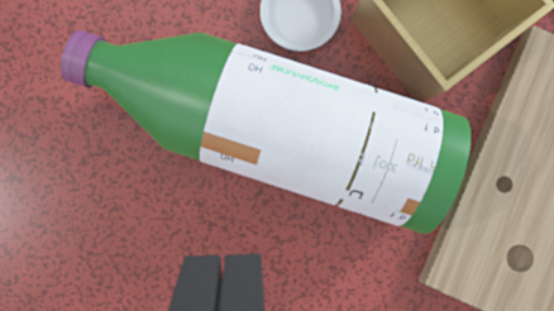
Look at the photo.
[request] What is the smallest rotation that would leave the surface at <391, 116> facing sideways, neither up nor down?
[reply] approx. 61°
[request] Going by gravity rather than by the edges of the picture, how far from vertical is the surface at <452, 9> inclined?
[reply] approx. 90°
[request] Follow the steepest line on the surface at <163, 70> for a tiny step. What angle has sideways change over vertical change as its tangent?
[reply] approx. 63°
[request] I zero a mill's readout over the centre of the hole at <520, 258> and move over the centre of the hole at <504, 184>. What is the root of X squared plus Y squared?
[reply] approx. 4.5 centimetres
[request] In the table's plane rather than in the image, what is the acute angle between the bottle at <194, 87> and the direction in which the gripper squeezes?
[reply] approx. 20°
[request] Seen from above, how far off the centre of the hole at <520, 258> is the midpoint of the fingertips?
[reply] approx. 16.4 centimetres
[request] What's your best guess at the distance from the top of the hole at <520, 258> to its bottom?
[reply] approx. 0.8 centimetres
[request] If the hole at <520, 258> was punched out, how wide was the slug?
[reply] approx. 1.6 centimetres
